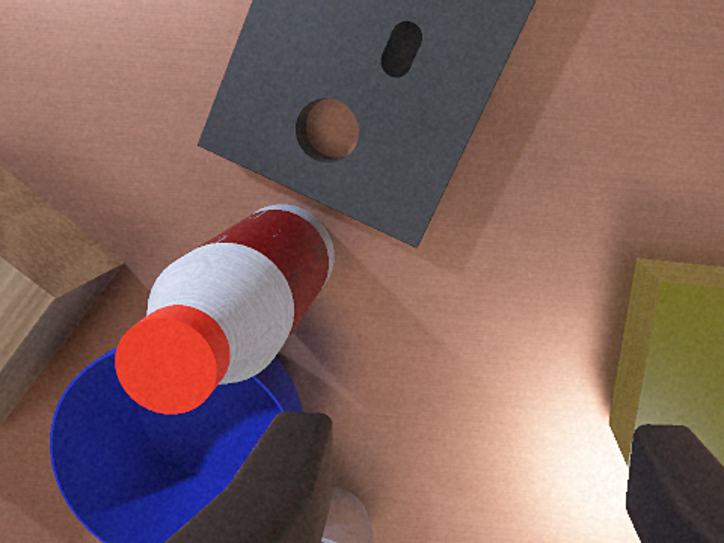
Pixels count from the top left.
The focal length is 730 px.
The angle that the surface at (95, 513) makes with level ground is 86°.
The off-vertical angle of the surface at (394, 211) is 90°.
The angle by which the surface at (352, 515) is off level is 82°.
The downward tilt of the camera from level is 74°.
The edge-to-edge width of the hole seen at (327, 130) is 2.8 cm.
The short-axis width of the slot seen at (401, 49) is 1.3 cm.
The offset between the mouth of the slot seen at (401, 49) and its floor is 1.6 cm.
